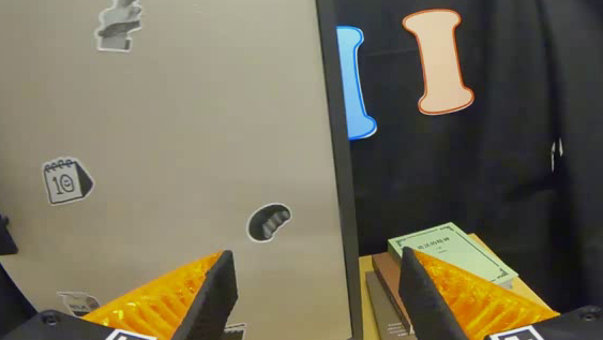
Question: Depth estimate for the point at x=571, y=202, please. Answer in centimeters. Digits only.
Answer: 68.7

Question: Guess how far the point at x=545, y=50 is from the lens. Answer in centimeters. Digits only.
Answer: 68.1

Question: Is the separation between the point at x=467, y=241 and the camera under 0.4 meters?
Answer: nope

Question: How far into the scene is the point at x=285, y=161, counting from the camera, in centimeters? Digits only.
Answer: 30.3

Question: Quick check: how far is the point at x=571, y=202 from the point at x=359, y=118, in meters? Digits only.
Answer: 0.623

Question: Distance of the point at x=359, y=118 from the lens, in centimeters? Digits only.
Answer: 79.3

